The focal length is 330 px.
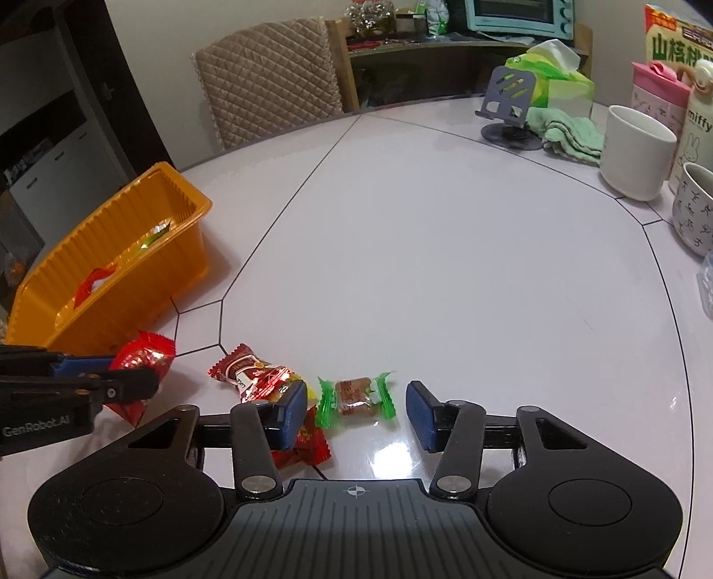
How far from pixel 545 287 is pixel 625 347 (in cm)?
7.5

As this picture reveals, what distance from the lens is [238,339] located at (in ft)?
0.77

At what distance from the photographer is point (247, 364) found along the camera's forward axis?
197 mm

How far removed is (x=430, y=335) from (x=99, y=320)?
261 mm

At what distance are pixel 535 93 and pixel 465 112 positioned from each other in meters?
0.12

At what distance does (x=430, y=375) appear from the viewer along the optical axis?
0.19 m

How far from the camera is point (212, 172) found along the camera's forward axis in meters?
0.44

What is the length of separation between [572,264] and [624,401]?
0.12m

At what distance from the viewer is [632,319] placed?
18.1cm

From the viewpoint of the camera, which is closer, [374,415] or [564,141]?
[374,415]

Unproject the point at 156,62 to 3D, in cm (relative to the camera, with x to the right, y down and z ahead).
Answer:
(-75.7, -93.7, 83.2)

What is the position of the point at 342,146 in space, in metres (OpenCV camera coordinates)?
(-0.018, -0.214, 0.403)

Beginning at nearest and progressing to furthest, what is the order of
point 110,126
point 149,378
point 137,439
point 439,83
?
1. point 137,439
2. point 149,378
3. point 439,83
4. point 110,126

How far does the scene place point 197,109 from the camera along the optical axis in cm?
105.0

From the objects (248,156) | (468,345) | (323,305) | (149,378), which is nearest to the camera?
(149,378)

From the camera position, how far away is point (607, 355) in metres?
0.17

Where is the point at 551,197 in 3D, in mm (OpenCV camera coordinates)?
(191, -109, 274)

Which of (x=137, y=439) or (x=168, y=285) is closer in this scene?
(x=137, y=439)

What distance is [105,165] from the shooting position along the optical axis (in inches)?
83.22

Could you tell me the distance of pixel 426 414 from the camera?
0.350 ft

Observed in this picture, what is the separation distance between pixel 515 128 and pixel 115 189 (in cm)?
315.6

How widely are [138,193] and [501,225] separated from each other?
1.347 ft

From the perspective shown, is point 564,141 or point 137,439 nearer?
point 137,439
